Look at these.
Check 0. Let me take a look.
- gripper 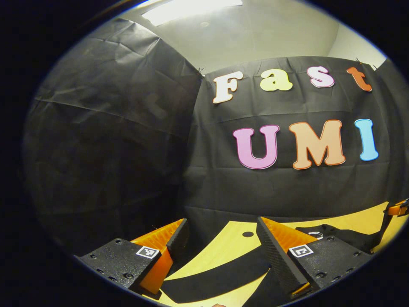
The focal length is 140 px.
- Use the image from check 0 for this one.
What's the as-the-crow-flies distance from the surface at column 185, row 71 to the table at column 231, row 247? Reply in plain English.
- I get 49.0 in.
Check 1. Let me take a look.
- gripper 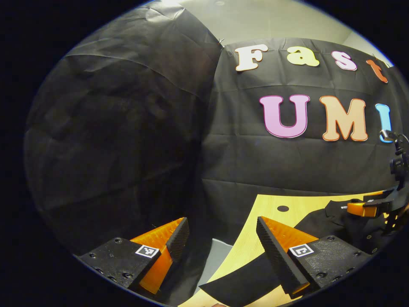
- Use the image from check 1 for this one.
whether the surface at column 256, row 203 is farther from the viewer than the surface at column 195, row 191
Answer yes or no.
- No
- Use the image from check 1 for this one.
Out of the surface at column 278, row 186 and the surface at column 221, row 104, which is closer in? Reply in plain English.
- The closer one is the surface at column 278, row 186.
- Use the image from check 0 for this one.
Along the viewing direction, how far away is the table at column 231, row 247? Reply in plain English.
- I'd say 15.5 in.
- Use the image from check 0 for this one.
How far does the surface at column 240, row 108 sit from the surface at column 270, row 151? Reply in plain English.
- I get 16.0 in.
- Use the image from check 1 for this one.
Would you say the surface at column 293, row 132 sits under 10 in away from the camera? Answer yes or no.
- No
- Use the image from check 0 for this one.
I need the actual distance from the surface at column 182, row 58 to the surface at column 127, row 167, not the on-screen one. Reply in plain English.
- It's about 36.8 in.
